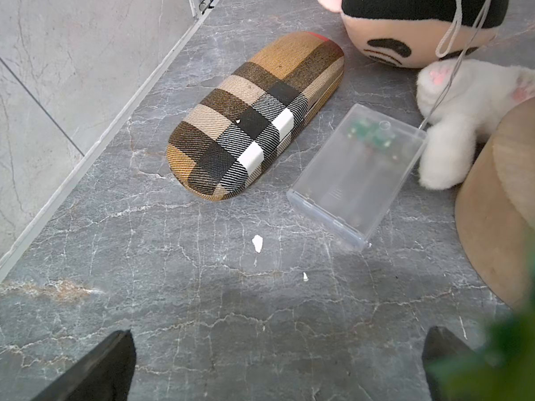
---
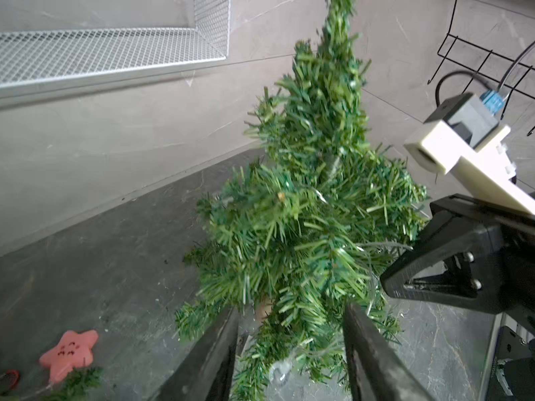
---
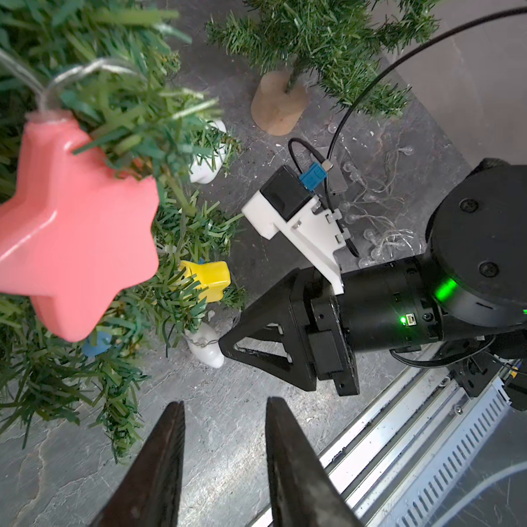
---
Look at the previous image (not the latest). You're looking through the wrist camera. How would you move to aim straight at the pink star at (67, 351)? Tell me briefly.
The offset is 307 millimeters to the left and 235 millimeters down.
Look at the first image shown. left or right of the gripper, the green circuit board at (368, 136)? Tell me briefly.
Right.
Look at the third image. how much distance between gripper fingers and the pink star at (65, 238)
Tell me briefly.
The gap is 71 millimeters.
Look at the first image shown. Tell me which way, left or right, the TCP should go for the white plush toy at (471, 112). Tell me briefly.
Pretty sure it's right.
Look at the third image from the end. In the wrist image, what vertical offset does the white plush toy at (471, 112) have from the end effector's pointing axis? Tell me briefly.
Estimate: 43 millimeters up.
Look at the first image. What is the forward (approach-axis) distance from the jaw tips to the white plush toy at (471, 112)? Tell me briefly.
Close to 113 millimeters.
